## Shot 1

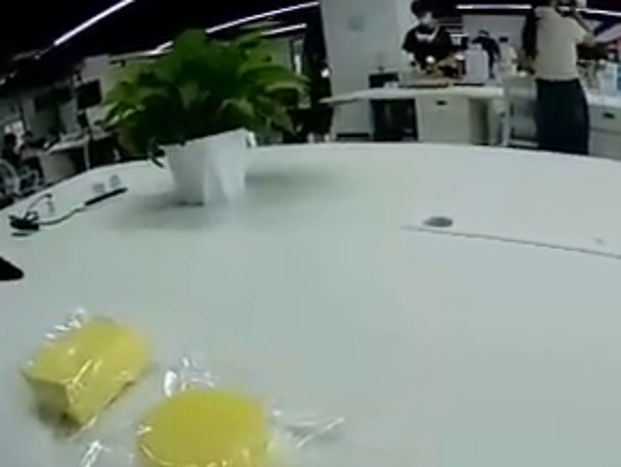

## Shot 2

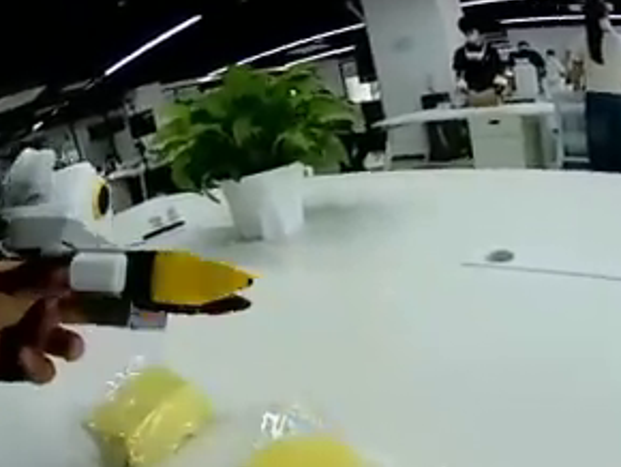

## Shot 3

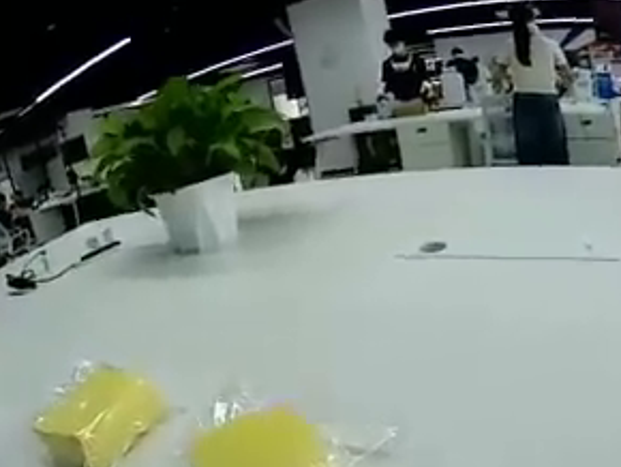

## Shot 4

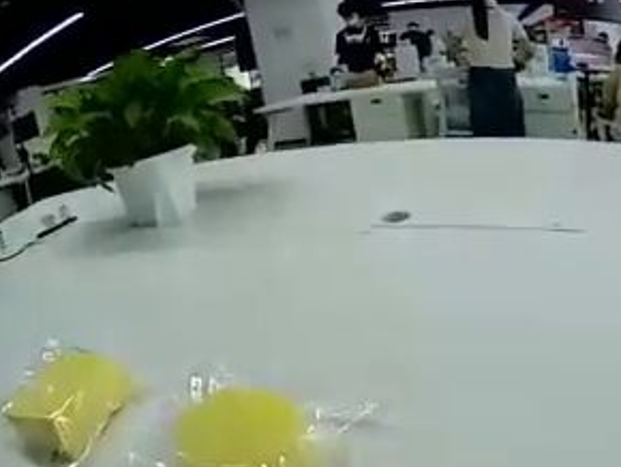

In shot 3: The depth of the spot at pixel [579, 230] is 555 millimeters.
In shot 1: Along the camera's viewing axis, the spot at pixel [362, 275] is 468 millimeters out.
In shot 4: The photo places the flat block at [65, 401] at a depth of 275 millimeters.
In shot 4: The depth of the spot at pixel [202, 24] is 5845 millimeters.
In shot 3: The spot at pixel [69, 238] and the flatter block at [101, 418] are 1421 millimeters apart.
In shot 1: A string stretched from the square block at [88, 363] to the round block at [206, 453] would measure 145 millimeters.
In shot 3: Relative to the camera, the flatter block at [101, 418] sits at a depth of 291 millimeters.
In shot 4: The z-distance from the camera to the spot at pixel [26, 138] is 5094 millimeters.
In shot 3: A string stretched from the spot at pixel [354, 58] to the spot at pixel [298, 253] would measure 5507 millimeters.
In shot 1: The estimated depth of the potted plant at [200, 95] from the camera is 734 millimeters.
